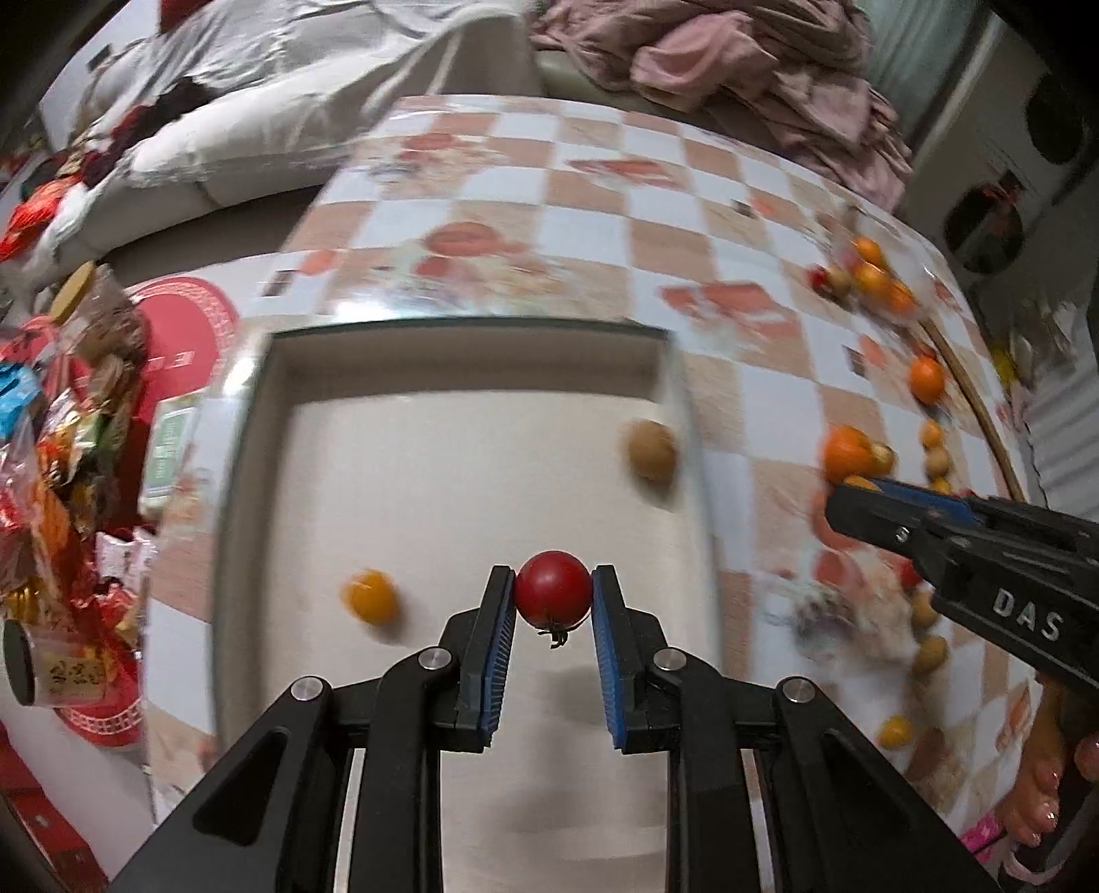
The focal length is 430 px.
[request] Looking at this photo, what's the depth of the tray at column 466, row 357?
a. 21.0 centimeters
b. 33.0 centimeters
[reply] a. 21.0 centimeters
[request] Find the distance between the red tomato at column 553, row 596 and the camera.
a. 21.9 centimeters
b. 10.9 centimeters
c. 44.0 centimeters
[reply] b. 10.9 centimeters
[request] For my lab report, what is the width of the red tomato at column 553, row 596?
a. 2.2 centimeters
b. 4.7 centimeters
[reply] a. 2.2 centimeters
